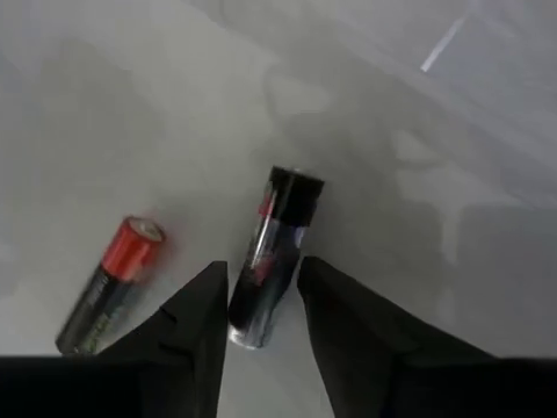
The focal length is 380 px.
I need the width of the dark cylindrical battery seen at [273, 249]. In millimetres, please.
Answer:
13 mm.
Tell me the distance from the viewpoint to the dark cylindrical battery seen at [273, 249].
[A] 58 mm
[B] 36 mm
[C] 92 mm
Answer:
[C]
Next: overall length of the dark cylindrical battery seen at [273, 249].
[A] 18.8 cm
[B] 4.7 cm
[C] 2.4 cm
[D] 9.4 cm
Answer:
[B]
